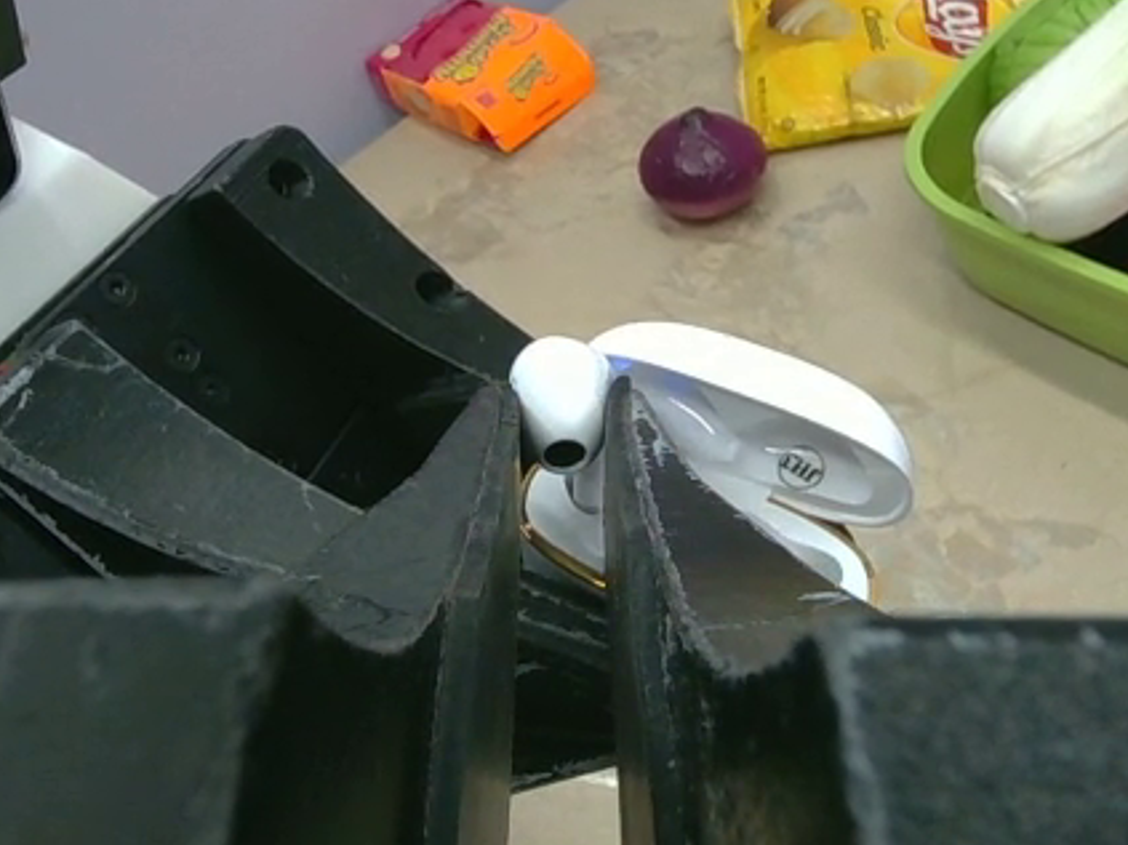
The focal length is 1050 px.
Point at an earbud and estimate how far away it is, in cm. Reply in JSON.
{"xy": [561, 377], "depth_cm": 13.8}
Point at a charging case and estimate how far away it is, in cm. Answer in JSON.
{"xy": [809, 457], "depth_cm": 14.7}
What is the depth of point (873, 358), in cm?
54.4
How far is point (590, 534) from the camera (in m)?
0.16
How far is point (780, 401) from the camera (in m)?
0.14
